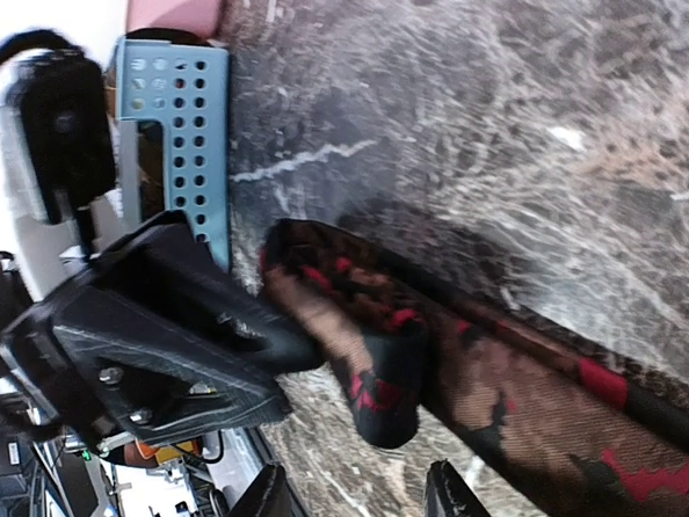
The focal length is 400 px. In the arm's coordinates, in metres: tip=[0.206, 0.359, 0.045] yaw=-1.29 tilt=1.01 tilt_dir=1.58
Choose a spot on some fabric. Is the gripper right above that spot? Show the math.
Fabric: at (573, 435)
Going straight down, the gripper lands at: (456, 434)
Offset right in the image ≈ 0.042 m
Offset up in the image ≈ 0.026 m
Image right, in the arm's axes = (cos(yaw), sin(yaw)) = (cos(-1.29), sin(-1.29)) = (0.277, -0.961)
Image up, in the arm's axes = (-sin(yaw), cos(yaw)) = (0.961, 0.277)
Move = offset right × image right + offset up × image up = 0.042 × (0.277, -0.961) + 0.026 × (0.961, 0.277) = (0.037, -0.033) m
Target = tip + move = (0.206, 0.359) + (0.037, -0.033) = (0.243, 0.326) m
Length of the move = √(0.037² + (-0.033)²) = 0.050 m
Lined up (within 0.02 m)? 0.050 ≥ 0.02, so no
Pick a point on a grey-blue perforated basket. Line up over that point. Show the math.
Grey-blue perforated basket: at (172, 86)
Going straight down, the gripper lands at: (456, 434)
Offset right in the image ≈ -0.225 m
Offset up in the image ≈ 0.154 m
Image right, in the arm's axes = (cos(yaw), sin(yaw)) = (cos(-1.29), sin(-1.29)) = (0.277, -0.961)
Image up, in the arm's axes = (-sin(yaw), cos(yaw)) = (0.961, 0.277)
Move = offset right × image right + offset up × image up = -0.225 × (0.277, -0.961) + 0.154 × (0.961, 0.277) = (0.086, 0.259) m
Target = tip + move = (0.206, 0.359) + (0.086, 0.259) = (0.292, 0.618) m
Length of the move = √(0.086² + 0.259²) = 0.273 m
Lined up to begin with (within 0.02 m)? 0.273 ≥ 0.02, so no
